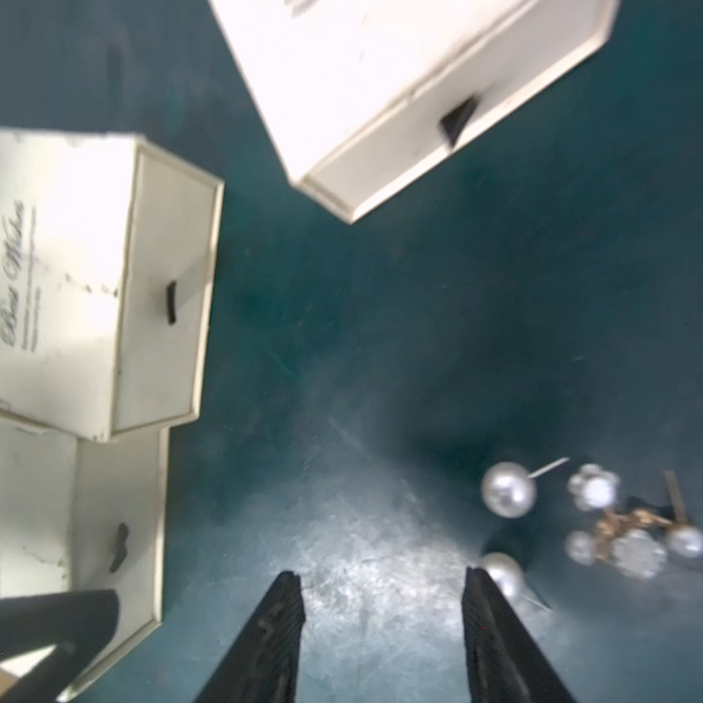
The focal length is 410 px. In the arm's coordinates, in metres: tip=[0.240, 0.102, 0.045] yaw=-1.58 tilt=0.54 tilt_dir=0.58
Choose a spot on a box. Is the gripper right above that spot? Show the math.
Box: pixel (76, 237)
Spot straight below the gripper: (404, 534)
Offset right in the image ≈ -0.089 m
Offset up in the image ≈ 0.083 m
Image right, in the arm's axes = (cos(yaw), sin(yaw)) = (cos(-1.58), sin(-1.58)) = (-0.009, -1.000)
Image up, in the arm's axes = (-sin(yaw), cos(yaw)) = (1.000, -0.009)
Move = offset right × image right + offset up × image up = -0.089 × (-0.009, -1.000) + 0.083 × (1.000, -0.009) = (0.084, 0.088) m
New position = tip + move = (0.240, 0.102) + (0.084, 0.088) = (0.324, 0.190) m
Length of the move = √(0.084² + 0.088²) = 0.122 m
Lined up (within 0.02 m)? 0.122 ≥ 0.02, so no
